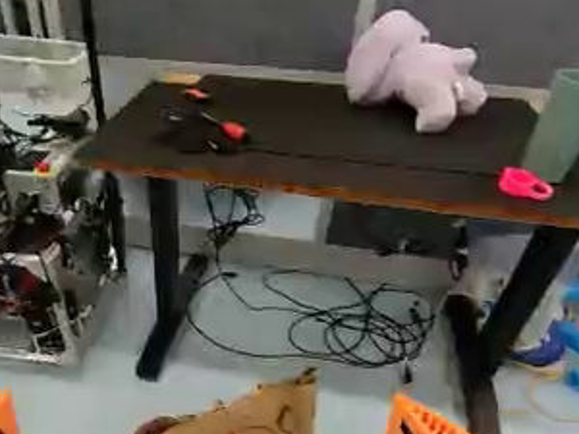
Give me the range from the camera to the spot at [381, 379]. 131cm.
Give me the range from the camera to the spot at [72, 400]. 108cm.
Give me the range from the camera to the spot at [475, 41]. 135cm.
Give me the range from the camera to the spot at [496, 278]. 145cm.
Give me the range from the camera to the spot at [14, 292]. 110cm.
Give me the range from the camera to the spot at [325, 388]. 125cm.
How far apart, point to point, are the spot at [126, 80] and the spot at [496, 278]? 126cm.
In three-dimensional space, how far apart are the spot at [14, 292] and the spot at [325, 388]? 88cm.
